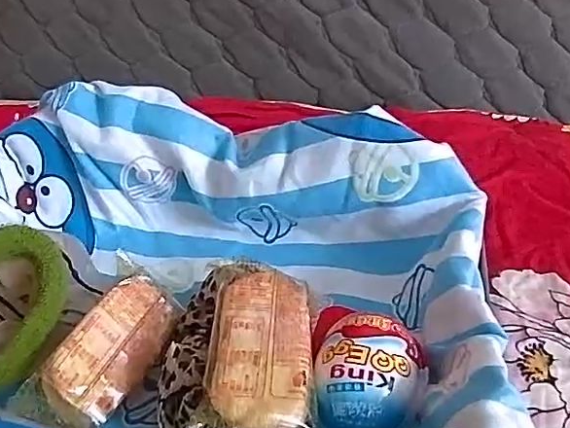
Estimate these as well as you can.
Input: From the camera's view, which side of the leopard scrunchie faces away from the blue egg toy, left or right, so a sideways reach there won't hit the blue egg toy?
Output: left
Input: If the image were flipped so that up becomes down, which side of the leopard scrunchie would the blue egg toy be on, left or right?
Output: right
